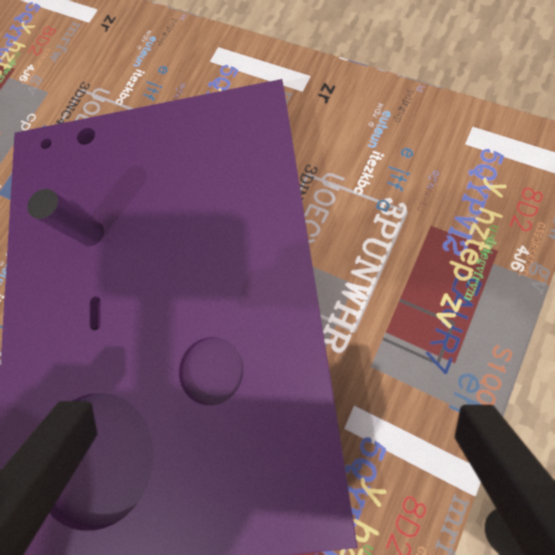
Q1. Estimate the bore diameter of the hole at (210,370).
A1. 1 inch

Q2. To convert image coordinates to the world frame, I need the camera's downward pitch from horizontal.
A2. 74°

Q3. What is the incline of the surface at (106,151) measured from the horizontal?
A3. 0°

